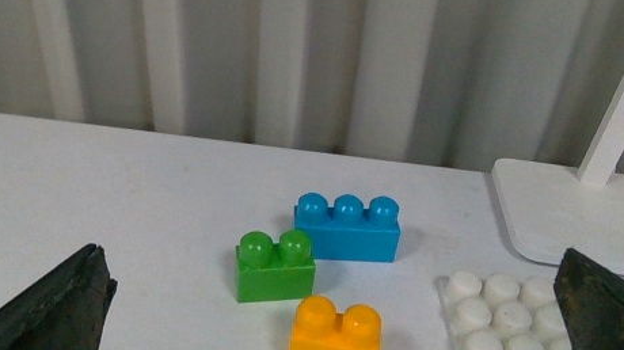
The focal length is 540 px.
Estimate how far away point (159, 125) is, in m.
0.72
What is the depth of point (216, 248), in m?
0.51
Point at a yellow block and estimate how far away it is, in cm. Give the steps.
Pixel: (334, 341)
Edge pixels: (292, 330), (380, 349)
Apparent size = √((380 − 292)² + (349 − 330)²) = 90 px
Actual size ≈ 6.3 cm
Distance from the camera = focal length × actual size ÷ apparent size = 540 × 6.3 ÷ 90 = 37.8 cm
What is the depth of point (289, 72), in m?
0.65
